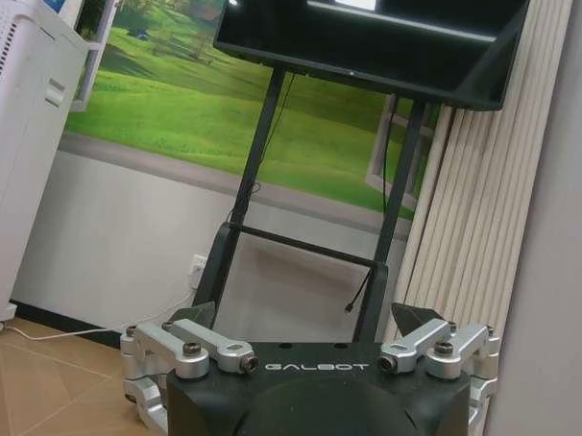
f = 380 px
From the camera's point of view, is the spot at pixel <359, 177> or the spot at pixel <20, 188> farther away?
In this photo, of the spot at pixel <20, 188> and the spot at pixel <359, 177>, the more distant one is the spot at pixel <359, 177>.
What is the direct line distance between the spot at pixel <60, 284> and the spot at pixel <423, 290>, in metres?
The straight-line distance between the spot at pixel <60, 284> and the spot at pixel <423, 290> is 1.38 metres.
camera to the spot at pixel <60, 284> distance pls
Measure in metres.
Looking through the camera, the spot at pixel <60, 284> is about 1.48 metres away.
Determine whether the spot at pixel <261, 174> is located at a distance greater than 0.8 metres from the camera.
yes
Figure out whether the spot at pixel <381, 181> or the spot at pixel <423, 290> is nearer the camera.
Checking the spot at pixel <423, 290> against the spot at pixel <381, 181>, the one with less depth is the spot at pixel <423, 290>.
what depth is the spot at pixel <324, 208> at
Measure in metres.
The estimated depth of the spot at pixel <324, 208> from the camera is 1.45 metres.
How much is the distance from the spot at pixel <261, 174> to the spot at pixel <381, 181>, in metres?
A straight line from the spot at pixel <261, 174> to the spot at pixel <381, 181> would be 0.46 metres long.
